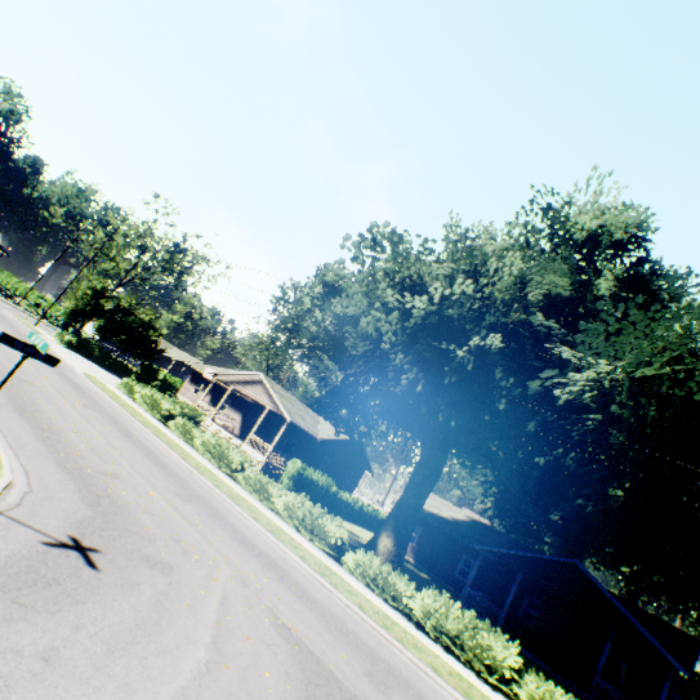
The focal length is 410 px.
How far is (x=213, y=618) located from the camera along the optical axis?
24.3 ft

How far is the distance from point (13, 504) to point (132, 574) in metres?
2.38

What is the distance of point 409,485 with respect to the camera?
22443 millimetres

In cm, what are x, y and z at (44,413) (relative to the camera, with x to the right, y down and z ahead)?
(-1002, 208, 1357)

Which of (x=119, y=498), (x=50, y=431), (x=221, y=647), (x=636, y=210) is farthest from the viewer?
(x=636, y=210)

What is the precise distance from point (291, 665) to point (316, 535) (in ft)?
35.5

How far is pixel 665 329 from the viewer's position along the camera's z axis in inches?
512

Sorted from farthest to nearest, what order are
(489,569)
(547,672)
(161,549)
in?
(489,569) → (547,672) → (161,549)

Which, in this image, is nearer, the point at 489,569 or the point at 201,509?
the point at 201,509

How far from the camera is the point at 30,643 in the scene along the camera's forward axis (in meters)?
4.64

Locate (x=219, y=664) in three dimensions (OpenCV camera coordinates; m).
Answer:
(-1.97, 4.78, 6.25)

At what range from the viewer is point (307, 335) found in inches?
936

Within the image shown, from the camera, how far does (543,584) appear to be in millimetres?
23712

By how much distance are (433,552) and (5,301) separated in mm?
49906

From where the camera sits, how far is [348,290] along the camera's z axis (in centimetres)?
1889

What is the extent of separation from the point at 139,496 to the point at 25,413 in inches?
186

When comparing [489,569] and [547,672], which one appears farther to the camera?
[489,569]

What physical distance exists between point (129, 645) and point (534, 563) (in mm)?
25162

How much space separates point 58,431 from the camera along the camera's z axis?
1263 cm

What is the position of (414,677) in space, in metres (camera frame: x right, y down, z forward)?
(1.62, 8.23, 10.31)

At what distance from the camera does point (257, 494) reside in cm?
2013

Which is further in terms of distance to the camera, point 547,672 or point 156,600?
point 547,672

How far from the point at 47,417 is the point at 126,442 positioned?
11.1ft
